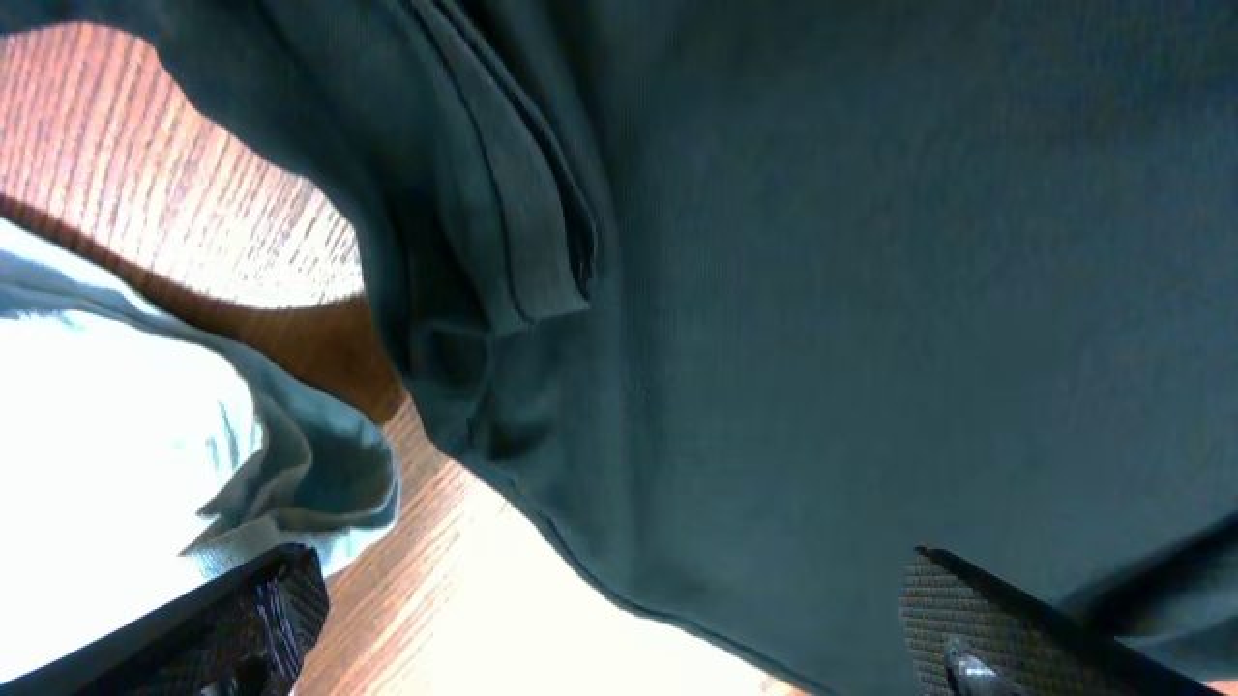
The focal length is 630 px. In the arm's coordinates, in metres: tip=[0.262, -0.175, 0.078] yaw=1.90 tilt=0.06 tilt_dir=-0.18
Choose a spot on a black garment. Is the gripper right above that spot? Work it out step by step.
Black garment: at (875, 205)
Where the gripper would land: (622, 352)
Error right in the image ≈ 0.062 m
Error up in the image ≈ 0.034 m
Image right, in the arm's axes = (cos(yaw), sin(yaw)) = (cos(1.90), sin(1.90)) = (-0.323, 0.946)
Image up, in the arm's axes = (-sin(yaw), cos(yaw)) = (-0.946, -0.323)
Move = error right × image right + error up × image up = 0.062 × (-0.323, 0.946) + 0.034 × (-0.946, -0.323) = (-0.052, 0.048) m
New position = tip + move = (0.262, -0.175) + (-0.052, 0.048) = (0.210, -0.127) m
Length of the move = √((-0.052)² + 0.048²) = 0.071 m
Lined up (within 0.02 m)? 0.071 ≥ 0.02, so no
